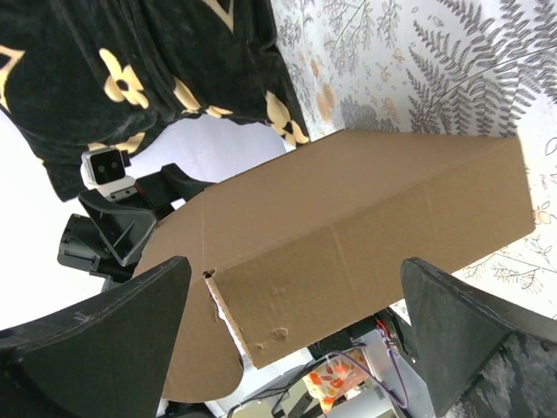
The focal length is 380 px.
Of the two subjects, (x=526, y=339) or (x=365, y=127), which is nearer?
(x=526, y=339)

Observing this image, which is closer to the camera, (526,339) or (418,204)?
(526,339)

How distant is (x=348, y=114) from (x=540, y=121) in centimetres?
25.1

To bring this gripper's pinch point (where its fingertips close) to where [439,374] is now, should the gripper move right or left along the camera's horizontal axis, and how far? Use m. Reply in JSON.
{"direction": "right", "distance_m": 0.039}

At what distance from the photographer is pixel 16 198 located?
0.852 meters

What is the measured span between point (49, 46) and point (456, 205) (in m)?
0.678

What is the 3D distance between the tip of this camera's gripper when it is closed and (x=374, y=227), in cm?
6.2

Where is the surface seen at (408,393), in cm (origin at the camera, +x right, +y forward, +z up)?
(26.1, 73.4, -36.9)

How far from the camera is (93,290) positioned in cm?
92.8

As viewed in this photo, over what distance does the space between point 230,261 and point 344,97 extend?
0.937 feet

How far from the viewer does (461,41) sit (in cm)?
20.9

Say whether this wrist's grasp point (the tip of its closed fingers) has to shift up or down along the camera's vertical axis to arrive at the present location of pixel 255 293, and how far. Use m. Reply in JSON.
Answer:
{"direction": "down", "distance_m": 0.022}

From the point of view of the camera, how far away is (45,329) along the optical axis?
0.244ft

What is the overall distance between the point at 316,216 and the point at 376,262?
0.133ft

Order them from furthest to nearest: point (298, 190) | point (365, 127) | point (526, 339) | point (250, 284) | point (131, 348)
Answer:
point (365, 127) > point (298, 190) > point (250, 284) > point (131, 348) > point (526, 339)

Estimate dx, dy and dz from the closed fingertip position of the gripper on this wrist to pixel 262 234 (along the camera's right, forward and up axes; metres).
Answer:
(-0.015, 0.056, 0.006)

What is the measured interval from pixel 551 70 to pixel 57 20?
0.684m

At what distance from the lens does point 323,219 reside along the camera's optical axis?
191 millimetres

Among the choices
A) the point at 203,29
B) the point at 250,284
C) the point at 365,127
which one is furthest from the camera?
the point at 203,29

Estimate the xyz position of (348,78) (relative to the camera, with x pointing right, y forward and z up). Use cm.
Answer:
(7.1, 37.8, 13.1)

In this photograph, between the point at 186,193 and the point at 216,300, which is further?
the point at 186,193

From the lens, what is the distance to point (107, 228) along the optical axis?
0.441 meters

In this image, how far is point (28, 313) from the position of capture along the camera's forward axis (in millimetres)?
914

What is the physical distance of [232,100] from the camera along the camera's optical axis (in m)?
0.638

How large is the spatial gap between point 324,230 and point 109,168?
39.8cm

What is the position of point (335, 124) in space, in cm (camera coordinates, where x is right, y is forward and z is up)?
(7.2, 47.3, 10.6)

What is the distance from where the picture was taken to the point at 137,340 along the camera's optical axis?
3.91 inches
